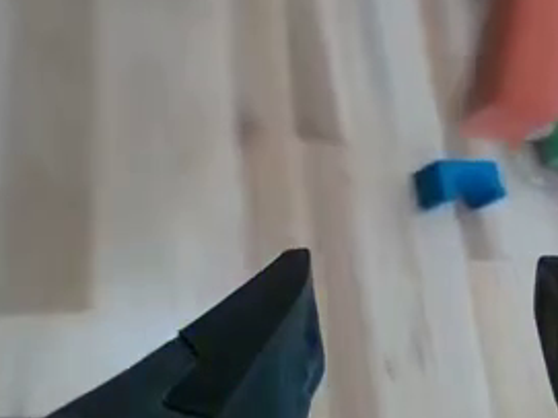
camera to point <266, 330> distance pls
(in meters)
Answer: 0.079 m
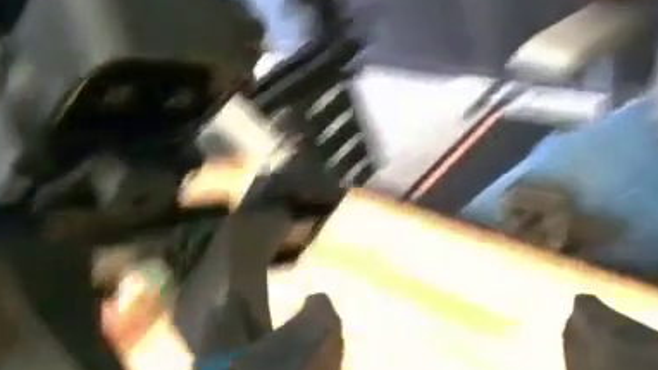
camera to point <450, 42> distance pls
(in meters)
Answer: 2.351 m
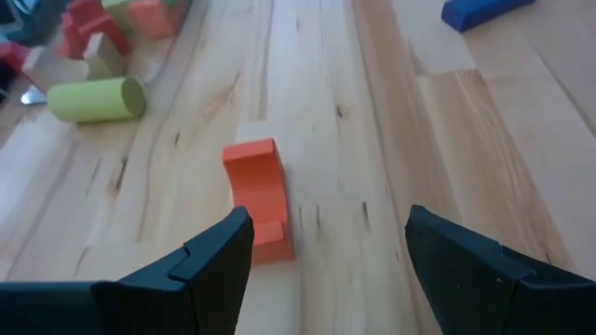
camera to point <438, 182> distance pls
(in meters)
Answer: 0.172 m
